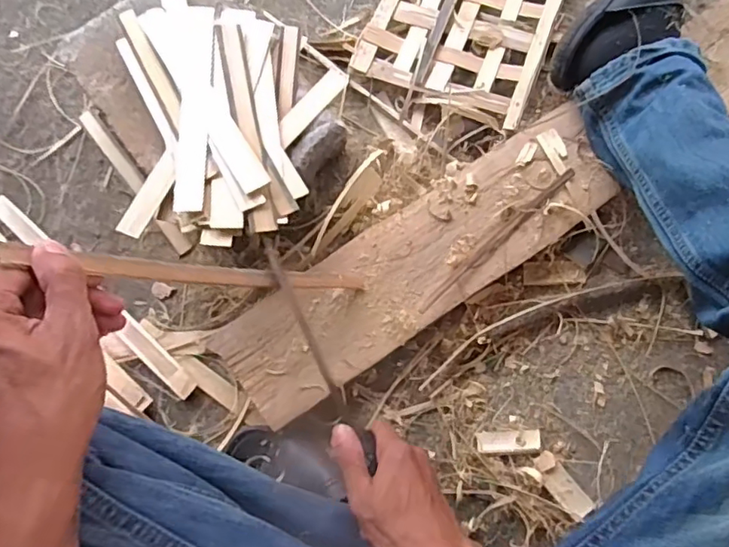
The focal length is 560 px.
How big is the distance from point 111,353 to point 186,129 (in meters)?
0.277

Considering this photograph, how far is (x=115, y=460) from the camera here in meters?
0.395

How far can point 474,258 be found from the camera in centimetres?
60.3

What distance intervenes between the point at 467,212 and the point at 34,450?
440 mm

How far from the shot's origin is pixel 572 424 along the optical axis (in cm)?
59.7

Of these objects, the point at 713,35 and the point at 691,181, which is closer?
the point at 691,181

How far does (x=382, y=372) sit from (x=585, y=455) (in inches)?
9.66

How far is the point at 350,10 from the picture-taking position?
2.459 feet

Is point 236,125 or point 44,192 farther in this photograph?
point 44,192

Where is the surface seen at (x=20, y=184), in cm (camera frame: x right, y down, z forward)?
(-40.9, -11.0, 76.8)

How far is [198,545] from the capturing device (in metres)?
0.373

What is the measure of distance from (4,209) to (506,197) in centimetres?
60.7

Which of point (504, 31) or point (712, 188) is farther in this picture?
point (504, 31)

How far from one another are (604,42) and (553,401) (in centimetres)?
40.5

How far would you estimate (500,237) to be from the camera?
1.977 ft

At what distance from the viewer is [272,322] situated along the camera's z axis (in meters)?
0.627

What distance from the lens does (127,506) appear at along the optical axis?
367 mm

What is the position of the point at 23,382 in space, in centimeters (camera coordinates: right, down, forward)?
(-16.4, 5.3, 31.2)

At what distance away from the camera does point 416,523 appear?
41.9 cm

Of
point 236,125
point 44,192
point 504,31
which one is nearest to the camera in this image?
point 236,125

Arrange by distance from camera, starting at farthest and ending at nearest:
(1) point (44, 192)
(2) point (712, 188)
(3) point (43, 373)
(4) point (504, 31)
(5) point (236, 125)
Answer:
(1) point (44, 192), (4) point (504, 31), (5) point (236, 125), (2) point (712, 188), (3) point (43, 373)

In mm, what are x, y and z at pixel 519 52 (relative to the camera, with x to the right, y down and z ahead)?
(195, -277, 671)

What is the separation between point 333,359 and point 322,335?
1.14 inches
